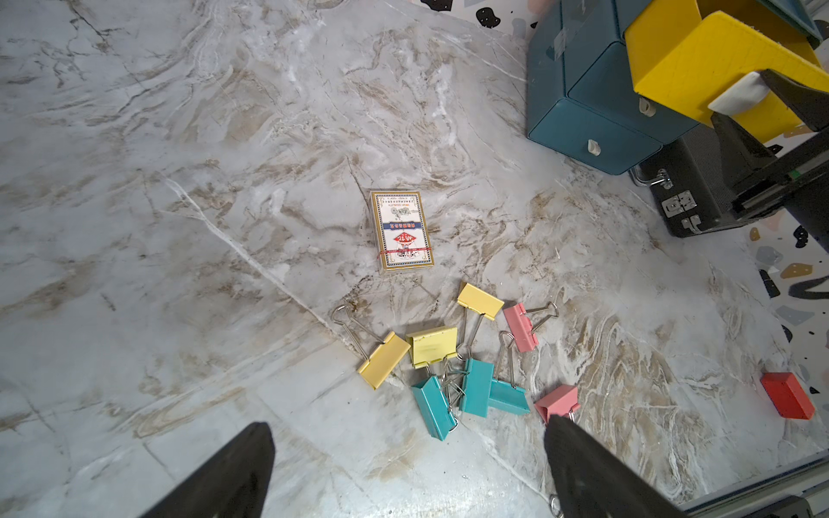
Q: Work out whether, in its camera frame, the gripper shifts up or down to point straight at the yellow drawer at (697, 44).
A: To aim directly at the yellow drawer at (697, 44), the end effector must shift, in its own camera frame, up.
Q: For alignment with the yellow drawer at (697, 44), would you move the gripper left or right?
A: To line up with the yellow drawer at (697, 44), the gripper must shift right.
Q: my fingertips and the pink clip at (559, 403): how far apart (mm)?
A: The separation between the fingertips and the pink clip at (559, 403) measures 297 millimeters.
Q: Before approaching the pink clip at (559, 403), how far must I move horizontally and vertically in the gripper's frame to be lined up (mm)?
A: Aligning the claw with the pink clip at (559, 403) in the gripper frame takes 168 millimeters right and 183 millimeters down.
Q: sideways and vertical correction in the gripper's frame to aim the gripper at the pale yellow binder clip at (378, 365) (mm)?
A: The sideways and vertical offset from the gripper's axis to the pale yellow binder clip at (378, 365) is 30 millimeters left and 116 millimeters down.
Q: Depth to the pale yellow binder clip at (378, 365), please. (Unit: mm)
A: As far as I can tell, the pale yellow binder clip at (378, 365) is 280 millimeters from the camera.
